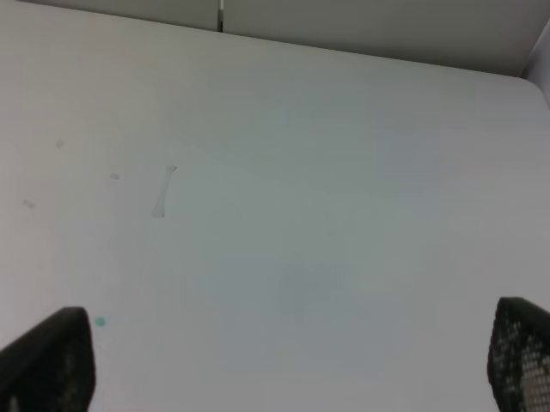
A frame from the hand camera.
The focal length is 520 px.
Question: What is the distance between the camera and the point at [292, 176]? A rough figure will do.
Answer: 522 millimeters.

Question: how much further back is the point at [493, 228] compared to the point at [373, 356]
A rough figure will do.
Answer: 106 millimeters.

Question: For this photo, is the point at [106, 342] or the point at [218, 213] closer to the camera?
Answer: The point at [106, 342].

